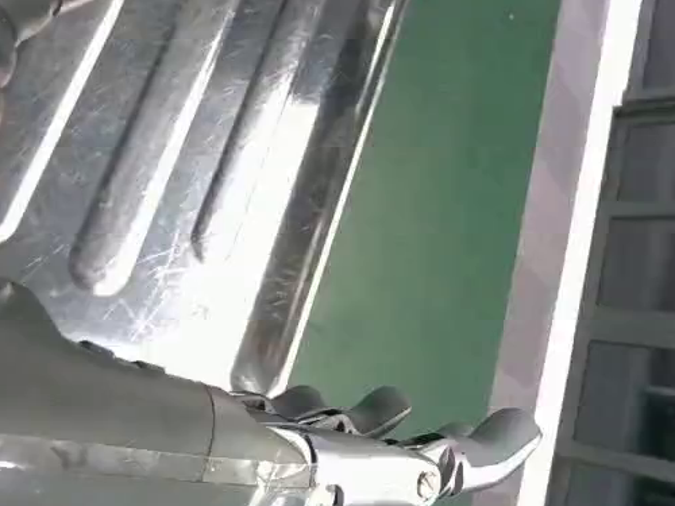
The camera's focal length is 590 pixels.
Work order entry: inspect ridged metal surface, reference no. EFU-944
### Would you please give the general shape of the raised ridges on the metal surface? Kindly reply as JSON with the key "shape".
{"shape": "long and straight with rounded ends"}

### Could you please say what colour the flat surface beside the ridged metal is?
The flat surface beside the ridged metal is green.

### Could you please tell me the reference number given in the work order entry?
The reference number in the work order entry is EFU-944.

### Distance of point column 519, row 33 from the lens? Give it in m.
0.66

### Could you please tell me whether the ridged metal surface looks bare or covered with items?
Mostly bare

